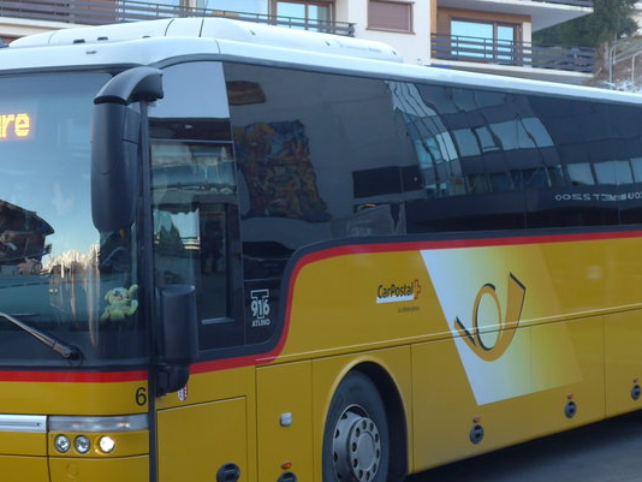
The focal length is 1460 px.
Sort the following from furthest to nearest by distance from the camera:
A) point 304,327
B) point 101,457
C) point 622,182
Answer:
point 622,182
point 304,327
point 101,457

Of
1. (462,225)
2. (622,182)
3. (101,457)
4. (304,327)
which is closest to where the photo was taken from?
(101,457)

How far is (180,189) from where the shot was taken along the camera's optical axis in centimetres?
859

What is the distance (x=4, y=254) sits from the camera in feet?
27.3

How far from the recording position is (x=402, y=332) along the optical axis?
10.7 metres

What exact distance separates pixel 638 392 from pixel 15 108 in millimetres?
8144

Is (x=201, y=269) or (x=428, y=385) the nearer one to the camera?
(x=201, y=269)

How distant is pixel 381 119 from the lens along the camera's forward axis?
10.8 meters

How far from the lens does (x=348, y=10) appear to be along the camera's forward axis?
4944cm

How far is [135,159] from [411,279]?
336 cm

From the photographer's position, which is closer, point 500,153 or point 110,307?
point 110,307

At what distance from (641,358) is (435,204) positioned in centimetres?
439

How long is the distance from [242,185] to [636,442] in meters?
6.98

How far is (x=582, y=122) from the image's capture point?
1408cm

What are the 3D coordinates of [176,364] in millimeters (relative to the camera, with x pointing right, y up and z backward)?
(-813, -694, -8187)

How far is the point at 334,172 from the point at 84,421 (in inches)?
112

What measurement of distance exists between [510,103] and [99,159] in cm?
596

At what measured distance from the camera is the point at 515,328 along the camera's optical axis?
12.4m

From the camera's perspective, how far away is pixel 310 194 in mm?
9758

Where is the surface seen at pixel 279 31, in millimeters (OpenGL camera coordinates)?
(-299, 1510, -10489)

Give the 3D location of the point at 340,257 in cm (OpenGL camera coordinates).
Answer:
(13, -11, -1001)

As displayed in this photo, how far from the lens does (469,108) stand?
39.5 feet
